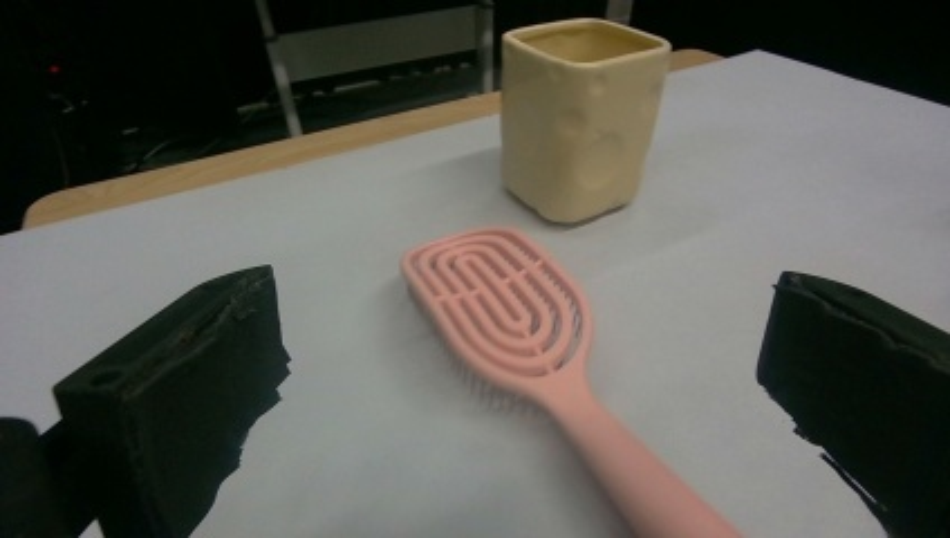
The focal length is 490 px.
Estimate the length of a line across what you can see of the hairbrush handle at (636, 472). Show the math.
Physical size ≈ 2.2 cm
Endpoints: (612, 497), (652, 456)
Apparent size = sqrt((652 - 612)^2 + (497 - 456)^2) = 57 px
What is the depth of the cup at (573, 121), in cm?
31.3
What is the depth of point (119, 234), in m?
0.34
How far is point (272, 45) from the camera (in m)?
1.48
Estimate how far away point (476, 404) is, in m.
0.23
